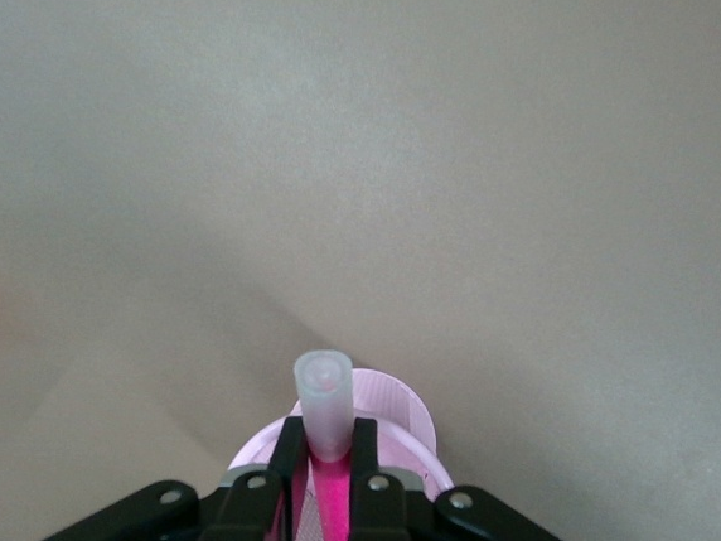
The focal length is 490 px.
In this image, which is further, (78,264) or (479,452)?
(78,264)

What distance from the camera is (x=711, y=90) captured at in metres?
0.253

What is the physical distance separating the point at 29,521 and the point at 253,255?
8.17 inches

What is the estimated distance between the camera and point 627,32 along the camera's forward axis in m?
0.257

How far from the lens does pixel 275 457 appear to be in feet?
0.441

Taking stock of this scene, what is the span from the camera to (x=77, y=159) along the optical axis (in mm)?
282

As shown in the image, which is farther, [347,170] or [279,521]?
[347,170]

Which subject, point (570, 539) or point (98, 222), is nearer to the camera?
point (570, 539)

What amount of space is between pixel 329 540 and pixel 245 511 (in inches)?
3.52

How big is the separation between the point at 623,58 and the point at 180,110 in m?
0.241

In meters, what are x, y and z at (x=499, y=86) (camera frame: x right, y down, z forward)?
(0.074, -0.098, 0.263)

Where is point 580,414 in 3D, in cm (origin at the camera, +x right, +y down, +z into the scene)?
(11.7, 7.6, 25.6)

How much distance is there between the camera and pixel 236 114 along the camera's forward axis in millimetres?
275

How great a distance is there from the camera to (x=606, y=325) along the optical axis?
0.256 meters

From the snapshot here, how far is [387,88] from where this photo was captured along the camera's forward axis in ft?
0.879

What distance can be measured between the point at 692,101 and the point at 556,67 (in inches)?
2.82

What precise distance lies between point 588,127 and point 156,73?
0.786 ft

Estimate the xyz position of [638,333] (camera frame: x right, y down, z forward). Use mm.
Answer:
(146, 33, 254)

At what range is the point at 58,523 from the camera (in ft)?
0.919

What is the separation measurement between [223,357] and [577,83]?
242 mm

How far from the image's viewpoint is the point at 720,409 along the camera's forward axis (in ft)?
0.820
